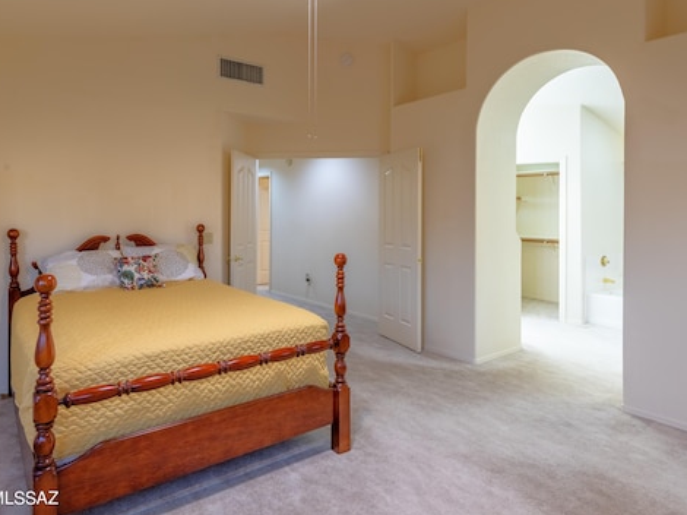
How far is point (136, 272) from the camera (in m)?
3.816
